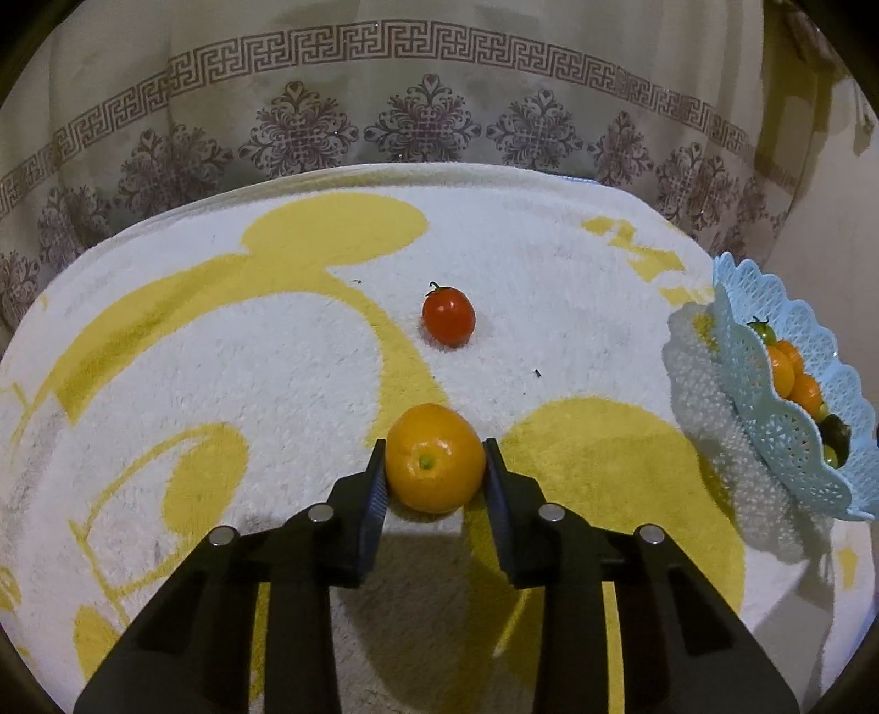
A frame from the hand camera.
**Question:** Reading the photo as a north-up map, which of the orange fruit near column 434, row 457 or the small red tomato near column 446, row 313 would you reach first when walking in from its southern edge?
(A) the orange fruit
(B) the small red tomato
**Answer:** A

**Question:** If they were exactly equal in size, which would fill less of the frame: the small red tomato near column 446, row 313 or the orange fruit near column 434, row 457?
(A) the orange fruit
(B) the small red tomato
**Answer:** B

